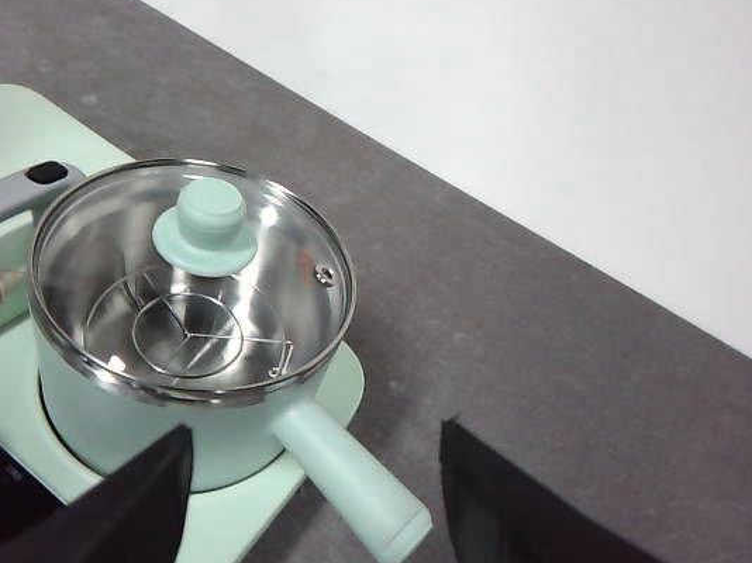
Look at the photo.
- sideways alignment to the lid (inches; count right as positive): -3.2
